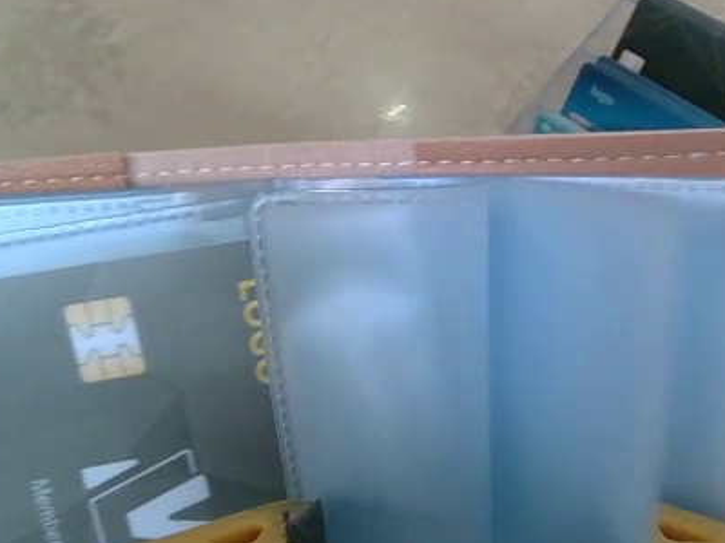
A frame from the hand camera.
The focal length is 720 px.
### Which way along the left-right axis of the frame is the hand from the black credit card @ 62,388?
right

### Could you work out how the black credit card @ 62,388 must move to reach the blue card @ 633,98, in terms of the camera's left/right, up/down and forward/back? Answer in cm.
right: 12.9cm, up: 9.1cm, forward: 21.2cm

